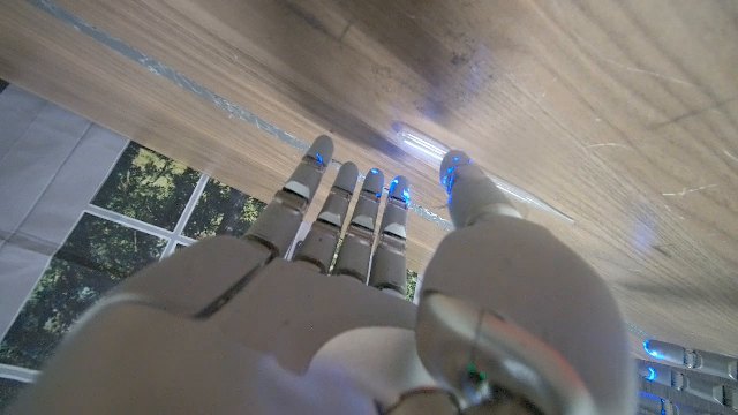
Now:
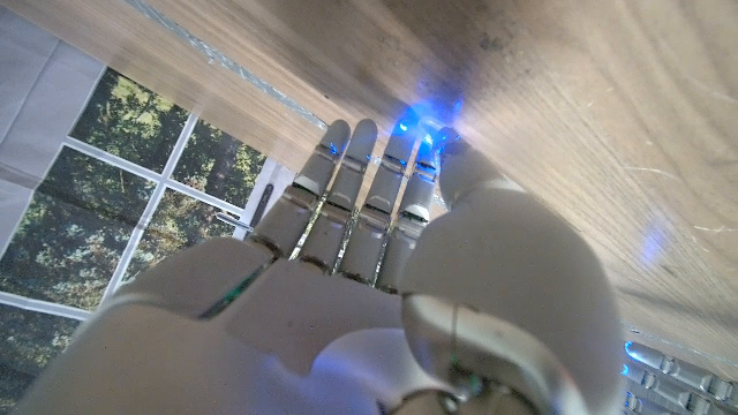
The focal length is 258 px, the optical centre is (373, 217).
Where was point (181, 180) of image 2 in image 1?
[191, 235]
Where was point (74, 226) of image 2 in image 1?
[85, 289]
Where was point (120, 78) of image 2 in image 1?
[141, 150]
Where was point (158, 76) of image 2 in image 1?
[178, 141]
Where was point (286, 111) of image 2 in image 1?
[294, 152]
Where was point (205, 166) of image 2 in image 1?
[215, 221]
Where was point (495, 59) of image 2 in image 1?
[464, 71]
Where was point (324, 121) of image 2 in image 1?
hidden
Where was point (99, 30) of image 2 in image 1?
[133, 106]
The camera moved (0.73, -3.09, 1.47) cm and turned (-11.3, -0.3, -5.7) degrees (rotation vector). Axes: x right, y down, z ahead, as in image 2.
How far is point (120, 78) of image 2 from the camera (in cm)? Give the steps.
Same point in image 1: (141, 150)
Lens distortion: small, but non-square pixels can throw off triangulation
Depth by eye ~ 36.6 cm
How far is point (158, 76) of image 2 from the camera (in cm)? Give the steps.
Same point in image 1: (178, 141)
Lens distortion: small, but non-square pixels can throw off triangulation
Depth by eye ~ 29.5 cm
